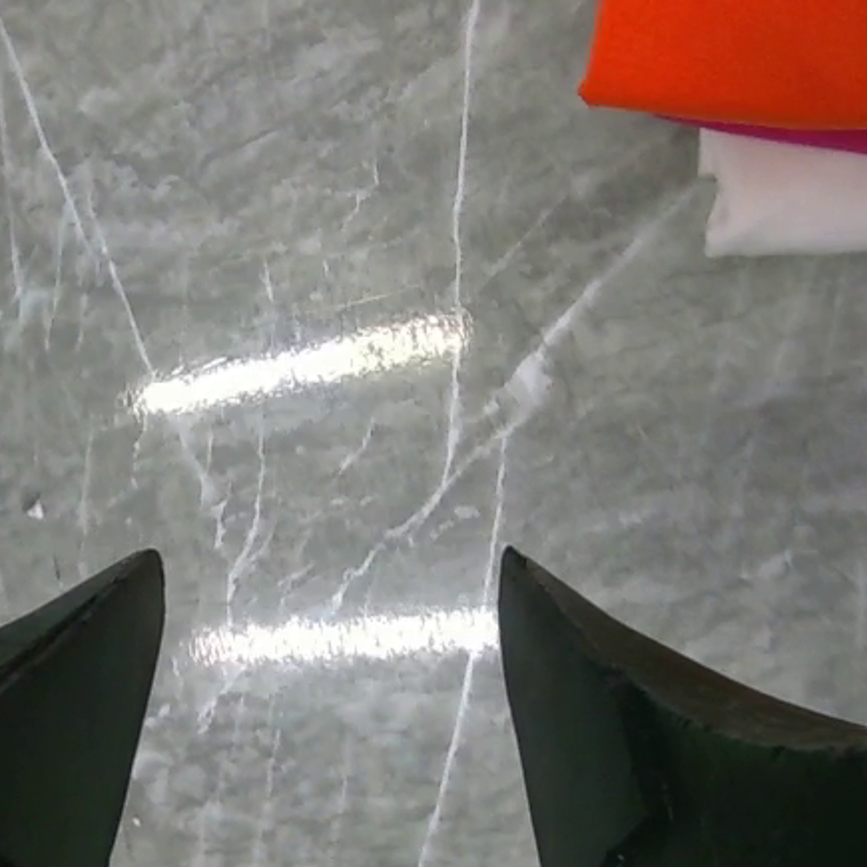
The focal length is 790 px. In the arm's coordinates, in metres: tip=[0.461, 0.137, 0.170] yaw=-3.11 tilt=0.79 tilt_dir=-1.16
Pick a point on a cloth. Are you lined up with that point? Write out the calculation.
Cloth: pixel (788, 198)
Going straight down, the gripper lands at: (490, 463)
Gap right in the picture ≈ 0.089 m
Gap up in the picture ≈ 0.083 m
Picture right, in the arm's axes = (cos(yaw), sin(yaw)) = (cos(-3.11), sin(-3.11)) = (-1.000, -0.032)
Picture up, in the arm's axes = (-sin(yaw), cos(yaw)) = (0.032, -1.000)
Move = gap right · picture right + gap up · picture up = 0.089 · (-1.000, -0.032) + 0.083 · (0.032, -1.000) = (-0.086, -0.086) m
Goal = tip + move = (0.461, 0.137) + (-0.086, -0.086) = (0.375, 0.051) m
Distance to move = √((-0.086)² + (-0.086)²) = 0.122 m
Lined up (within 0.02 m)? 0.122 ≥ 0.02, so no
